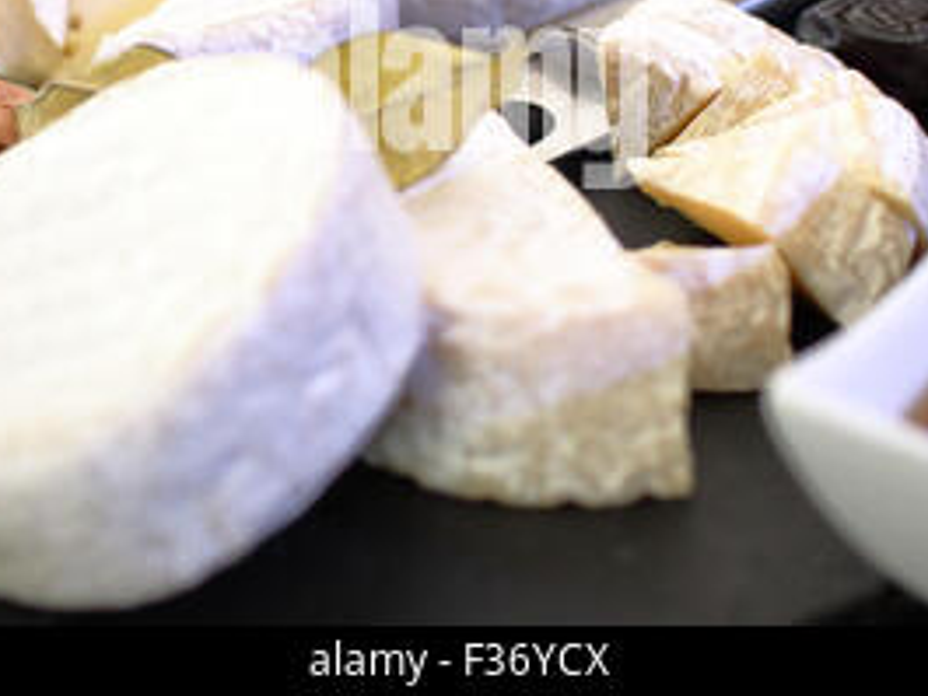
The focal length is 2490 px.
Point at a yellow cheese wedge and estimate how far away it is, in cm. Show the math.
Location: (772, 92)
Edges: (677, 138), (866, 78)
Size in pixels = √((866 - 677)² + (138 - 78)²) = 198 px
Real size ≈ 4.1 cm
Depth = focal length · real size / size in pixels = 2490 · 4.1 / 198 = 51.6 cm
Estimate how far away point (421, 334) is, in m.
0.435
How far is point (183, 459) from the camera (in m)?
0.404
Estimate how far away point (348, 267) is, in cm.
42.0
